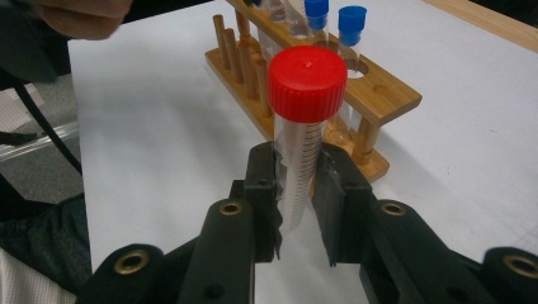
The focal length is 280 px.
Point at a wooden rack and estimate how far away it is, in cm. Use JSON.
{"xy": [380, 96], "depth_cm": 16.8}
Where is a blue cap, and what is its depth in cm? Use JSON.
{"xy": [352, 14], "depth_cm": 16.2}
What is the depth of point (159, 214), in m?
0.22
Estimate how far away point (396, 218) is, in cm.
6.6
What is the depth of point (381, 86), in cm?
17.4
